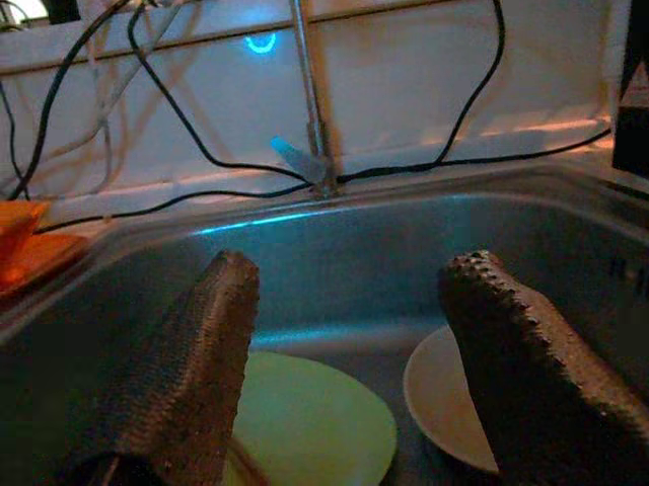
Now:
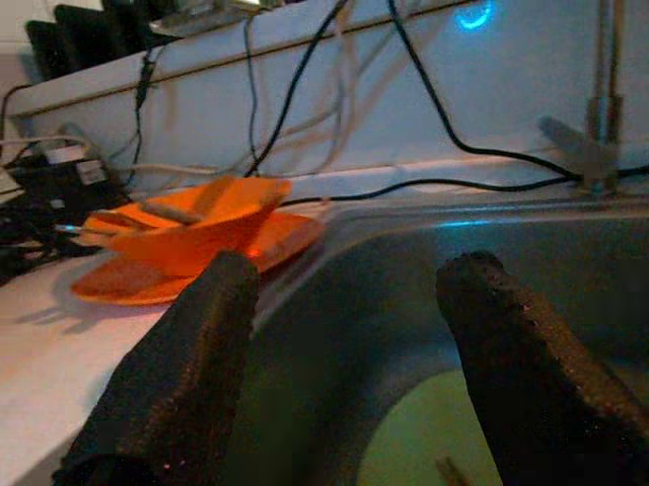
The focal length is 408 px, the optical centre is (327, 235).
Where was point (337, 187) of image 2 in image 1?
[119, 205]
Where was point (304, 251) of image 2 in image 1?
[69, 268]
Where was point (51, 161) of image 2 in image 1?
out of view
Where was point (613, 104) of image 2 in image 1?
[321, 128]
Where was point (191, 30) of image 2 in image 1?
out of view
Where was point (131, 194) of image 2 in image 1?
out of view
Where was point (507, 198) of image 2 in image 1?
[265, 204]
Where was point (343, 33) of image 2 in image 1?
[96, 60]
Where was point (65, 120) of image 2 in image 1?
out of view
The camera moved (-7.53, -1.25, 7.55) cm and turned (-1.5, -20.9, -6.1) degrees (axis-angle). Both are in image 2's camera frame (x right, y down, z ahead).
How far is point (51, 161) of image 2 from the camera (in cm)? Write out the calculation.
In image 1: out of view, so can't triangulate
Depth: about 61.9 cm
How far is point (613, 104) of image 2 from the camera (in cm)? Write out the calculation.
In image 1: (321, 128)
Lens distortion: small
Corrected for the turn = (321, 128) rotated by (1.5, 20.9, 6.1) degrees = (490, 117)
Disparity in x = 490 - 613 = -123 px
Pixels from centre = 490 - 327 = 163 px
Depth = (focal length * move right - pixels from centre * move ahead) / disparity = (408 * (-7.53) - 163 * 7.55) / (-123) = (-3072.24 - 1230.65) / (-123) = -4302.89 / (-123) = 35.0 cm
